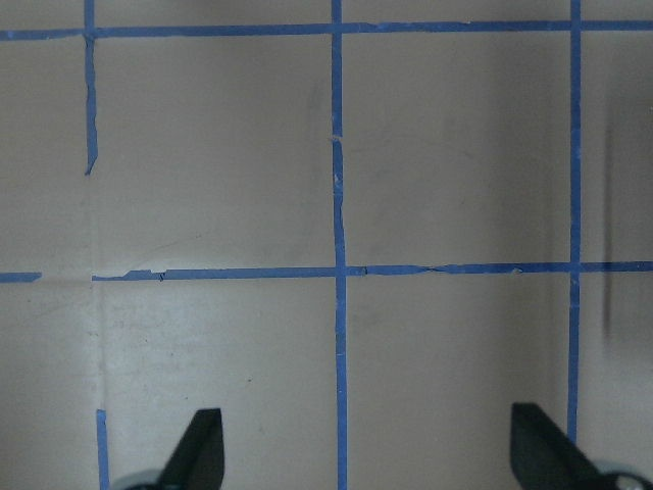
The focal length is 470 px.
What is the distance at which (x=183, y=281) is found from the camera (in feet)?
1.55

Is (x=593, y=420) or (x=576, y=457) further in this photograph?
(x=593, y=420)

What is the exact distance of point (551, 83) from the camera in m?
0.47

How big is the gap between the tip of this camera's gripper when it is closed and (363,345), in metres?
0.32

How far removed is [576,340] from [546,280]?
69 mm

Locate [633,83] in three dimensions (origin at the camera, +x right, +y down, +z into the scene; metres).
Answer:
(0.302, -0.162, 0.467)

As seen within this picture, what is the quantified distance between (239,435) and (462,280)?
0.898 feet

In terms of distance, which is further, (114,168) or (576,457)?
(114,168)

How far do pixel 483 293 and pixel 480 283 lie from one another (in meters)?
0.01

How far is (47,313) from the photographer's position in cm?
47.1

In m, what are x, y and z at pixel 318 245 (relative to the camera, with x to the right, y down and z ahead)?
(-0.009, -0.001, 0.471)

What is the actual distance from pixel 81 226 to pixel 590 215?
1.658 feet

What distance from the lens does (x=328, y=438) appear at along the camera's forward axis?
0.48 m

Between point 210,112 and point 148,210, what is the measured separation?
11.4 centimetres

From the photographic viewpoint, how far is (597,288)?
1.557ft

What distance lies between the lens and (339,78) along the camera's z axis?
0.47 metres

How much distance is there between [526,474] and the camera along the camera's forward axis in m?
0.13

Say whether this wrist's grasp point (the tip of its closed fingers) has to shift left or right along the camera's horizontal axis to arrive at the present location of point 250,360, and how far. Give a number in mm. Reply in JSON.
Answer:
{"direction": "left", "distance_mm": 90}

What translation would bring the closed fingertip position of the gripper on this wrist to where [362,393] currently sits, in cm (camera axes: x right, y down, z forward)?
(2.3, 9.0, 31.7)

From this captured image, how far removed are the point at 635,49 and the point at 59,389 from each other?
66.6cm

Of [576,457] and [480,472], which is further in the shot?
[480,472]

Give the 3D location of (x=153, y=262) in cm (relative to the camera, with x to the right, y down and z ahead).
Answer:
(-17.3, 1.6, 47.0)

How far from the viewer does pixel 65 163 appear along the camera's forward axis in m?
0.47

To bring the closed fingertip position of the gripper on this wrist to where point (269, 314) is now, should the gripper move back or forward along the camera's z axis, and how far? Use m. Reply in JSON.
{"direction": "forward", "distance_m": 0.313}

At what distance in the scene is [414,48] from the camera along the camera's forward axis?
1.524ft
